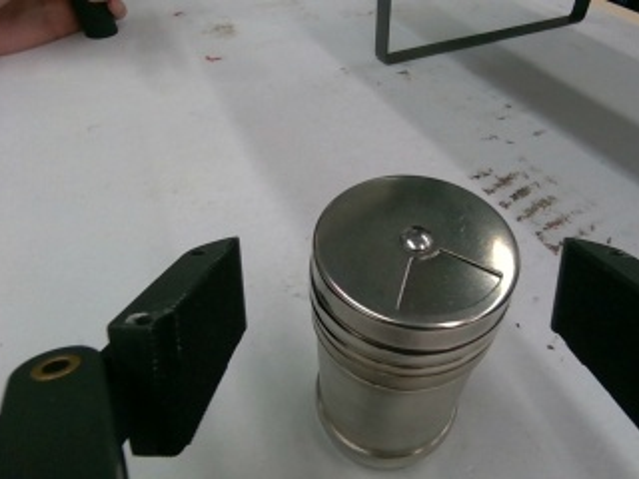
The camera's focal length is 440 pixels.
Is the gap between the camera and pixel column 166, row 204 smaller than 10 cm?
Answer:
No
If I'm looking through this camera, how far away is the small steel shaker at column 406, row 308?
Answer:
About 7.4 cm.
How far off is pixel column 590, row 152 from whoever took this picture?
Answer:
23.0 cm from the camera.
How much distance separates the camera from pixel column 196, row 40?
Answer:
Roughly 33.9 cm.
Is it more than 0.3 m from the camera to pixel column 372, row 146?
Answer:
No
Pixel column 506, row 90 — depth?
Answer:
I'd estimate 28.0 cm.
